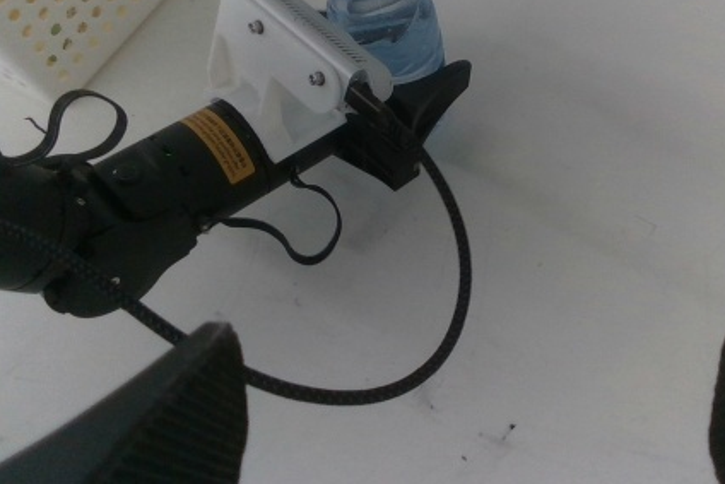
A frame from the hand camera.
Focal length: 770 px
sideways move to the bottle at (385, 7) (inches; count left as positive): +1.3
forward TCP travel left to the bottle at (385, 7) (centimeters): 31.4
